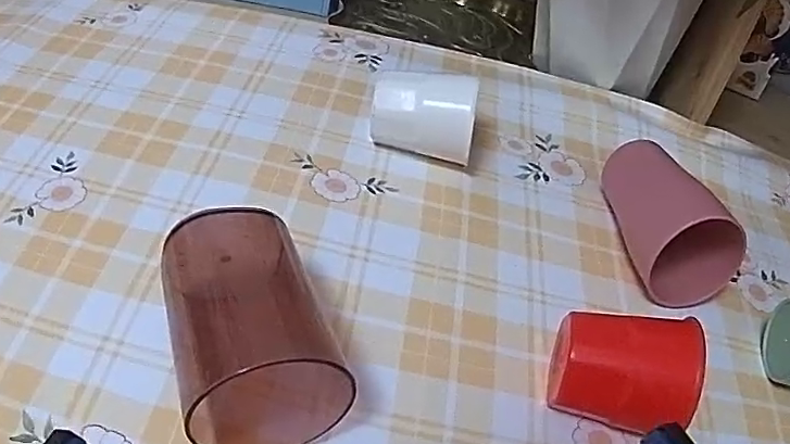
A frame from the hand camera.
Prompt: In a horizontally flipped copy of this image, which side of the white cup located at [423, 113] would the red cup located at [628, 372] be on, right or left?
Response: Left.

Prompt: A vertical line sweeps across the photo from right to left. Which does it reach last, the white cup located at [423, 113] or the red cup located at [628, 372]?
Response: The white cup.

